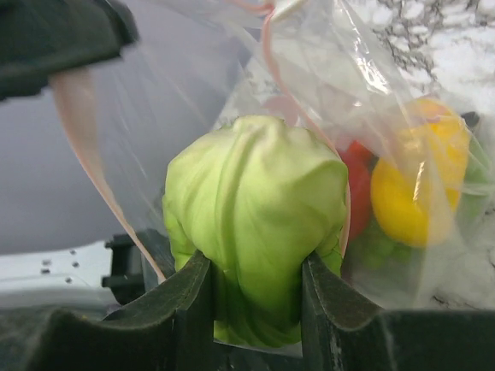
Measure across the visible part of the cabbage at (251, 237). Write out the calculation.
Actual size ≈ 8.9 cm
Edge pixels: (242, 343), (262, 116)
Apparent size = √((262 − 242)² + (343 − 116)²) = 228 px
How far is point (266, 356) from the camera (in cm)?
38.4
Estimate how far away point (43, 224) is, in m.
0.60
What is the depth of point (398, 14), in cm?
40.1
